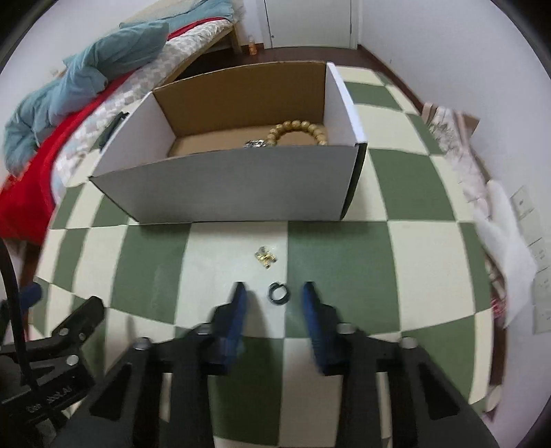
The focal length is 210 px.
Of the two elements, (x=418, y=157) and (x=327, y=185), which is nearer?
(x=327, y=185)

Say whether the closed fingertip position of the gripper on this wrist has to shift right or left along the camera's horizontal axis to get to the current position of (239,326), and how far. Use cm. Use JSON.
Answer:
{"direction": "left", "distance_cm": 1.8}

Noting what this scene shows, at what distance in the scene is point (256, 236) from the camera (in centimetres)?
15.0

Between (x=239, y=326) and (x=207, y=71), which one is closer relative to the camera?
(x=239, y=326)

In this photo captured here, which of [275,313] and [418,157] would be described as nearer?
[275,313]

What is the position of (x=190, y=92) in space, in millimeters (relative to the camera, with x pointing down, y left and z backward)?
(-139, 82, -164)

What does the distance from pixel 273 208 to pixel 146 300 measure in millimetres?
120

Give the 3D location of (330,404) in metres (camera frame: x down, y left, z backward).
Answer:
(0.105, -0.034, -0.096)

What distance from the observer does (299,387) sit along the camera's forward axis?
4.08 inches

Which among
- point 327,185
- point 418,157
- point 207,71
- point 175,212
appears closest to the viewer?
point 327,185

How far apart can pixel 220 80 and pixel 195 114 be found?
0.050 meters

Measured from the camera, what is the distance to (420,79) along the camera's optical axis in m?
0.728

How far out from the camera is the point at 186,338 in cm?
7.1

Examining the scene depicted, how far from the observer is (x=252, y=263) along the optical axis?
0.142 m

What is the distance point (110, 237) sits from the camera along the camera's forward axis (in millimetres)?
168

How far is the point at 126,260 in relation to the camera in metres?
0.154

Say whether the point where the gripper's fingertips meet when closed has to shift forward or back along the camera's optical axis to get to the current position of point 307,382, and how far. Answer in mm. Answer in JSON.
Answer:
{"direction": "back", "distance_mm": 25}

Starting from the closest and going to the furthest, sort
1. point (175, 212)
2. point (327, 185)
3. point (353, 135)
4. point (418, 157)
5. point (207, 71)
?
1. point (353, 135)
2. point (327, 185)
3. point (175, 212)
4. point (418, 157)
5. point (207, 71)

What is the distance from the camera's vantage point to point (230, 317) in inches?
3.49

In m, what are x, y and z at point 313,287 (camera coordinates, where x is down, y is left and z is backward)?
(0.029, -0.022, -0.113)

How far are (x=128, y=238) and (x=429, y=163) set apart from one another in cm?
30.1

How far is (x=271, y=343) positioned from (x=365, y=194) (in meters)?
0.129

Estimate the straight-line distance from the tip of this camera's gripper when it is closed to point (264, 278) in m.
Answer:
0.013

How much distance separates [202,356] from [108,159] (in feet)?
0.512

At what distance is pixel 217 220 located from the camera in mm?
156

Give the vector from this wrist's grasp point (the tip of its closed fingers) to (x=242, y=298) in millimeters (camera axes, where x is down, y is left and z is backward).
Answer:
(-2, 18, 20)

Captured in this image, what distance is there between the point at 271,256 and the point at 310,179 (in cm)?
5.9
